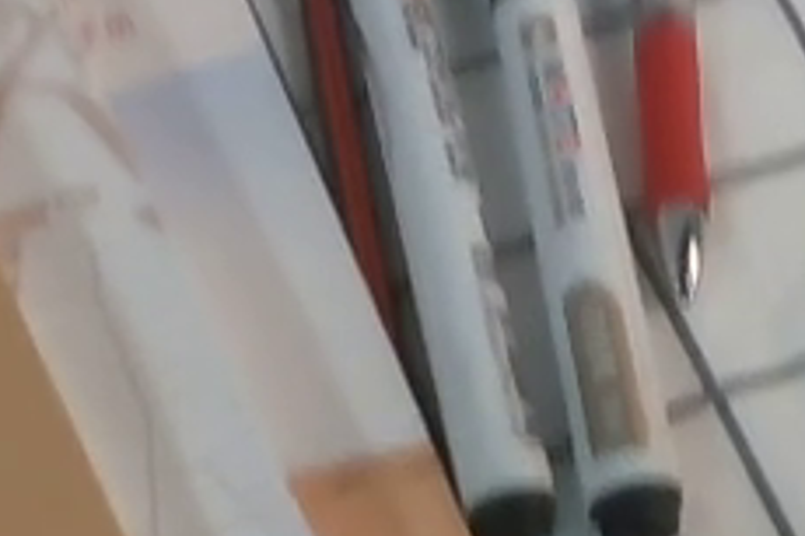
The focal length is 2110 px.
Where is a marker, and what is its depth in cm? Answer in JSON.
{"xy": [617, 422], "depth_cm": 34.2}
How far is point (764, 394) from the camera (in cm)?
36.3
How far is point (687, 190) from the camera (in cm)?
37.1
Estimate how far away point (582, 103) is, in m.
0.37
